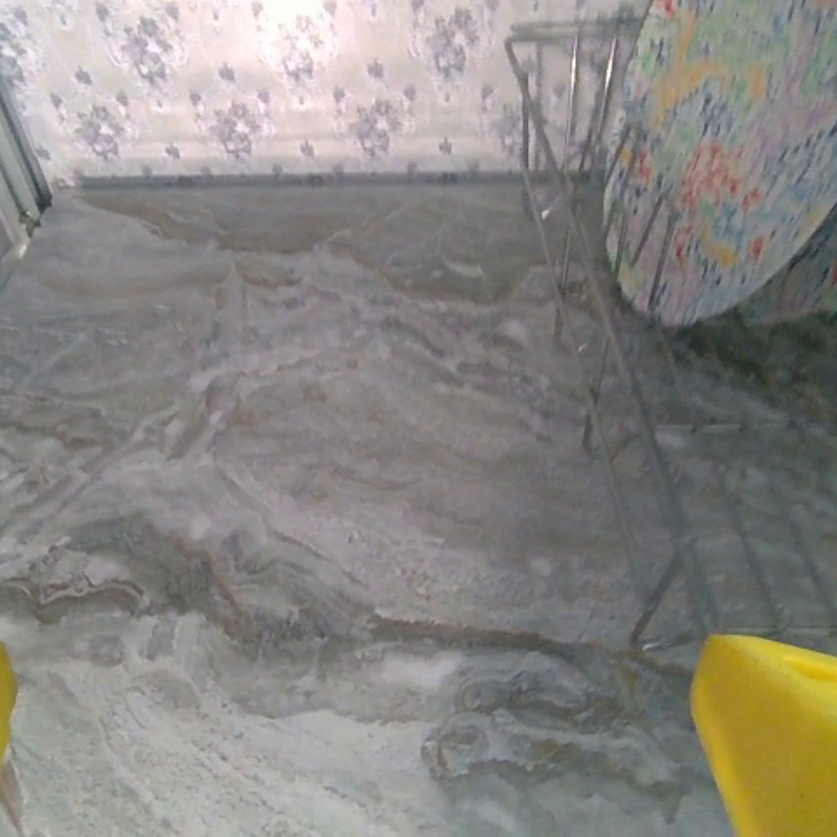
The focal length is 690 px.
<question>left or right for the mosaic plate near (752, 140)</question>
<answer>Right</answer>
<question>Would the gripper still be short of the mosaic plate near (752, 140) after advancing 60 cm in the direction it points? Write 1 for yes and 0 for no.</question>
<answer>0</answer>
